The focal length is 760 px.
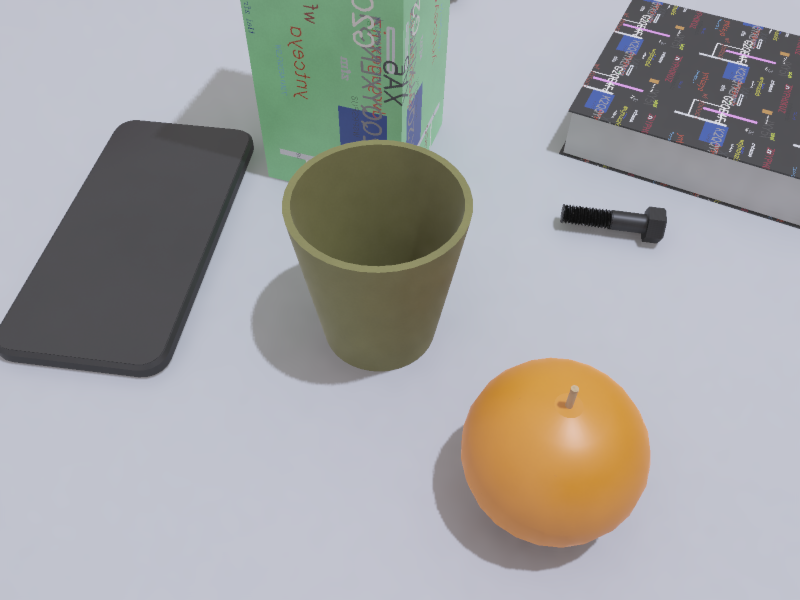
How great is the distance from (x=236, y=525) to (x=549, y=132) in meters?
0.273

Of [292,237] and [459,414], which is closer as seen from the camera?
[292,237]

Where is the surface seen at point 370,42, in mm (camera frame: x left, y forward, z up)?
(12, 318, 108)

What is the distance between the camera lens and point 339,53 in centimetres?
32.8

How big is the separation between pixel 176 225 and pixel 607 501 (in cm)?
23.8

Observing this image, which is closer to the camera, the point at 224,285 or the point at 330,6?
the point at 330,6

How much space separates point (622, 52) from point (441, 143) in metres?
0.115

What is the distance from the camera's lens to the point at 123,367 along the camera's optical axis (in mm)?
316

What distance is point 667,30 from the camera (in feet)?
1.452

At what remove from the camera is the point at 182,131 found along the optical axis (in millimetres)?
413

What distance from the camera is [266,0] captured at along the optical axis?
32.0 cm

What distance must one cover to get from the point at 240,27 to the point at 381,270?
30.4 cm

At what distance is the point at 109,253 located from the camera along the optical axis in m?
0.355

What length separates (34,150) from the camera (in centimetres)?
41.4

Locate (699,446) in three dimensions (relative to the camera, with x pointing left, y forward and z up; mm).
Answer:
(-120, 303, -59)

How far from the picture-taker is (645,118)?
39.0 centimetres

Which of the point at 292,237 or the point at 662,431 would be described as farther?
the point at 662,431
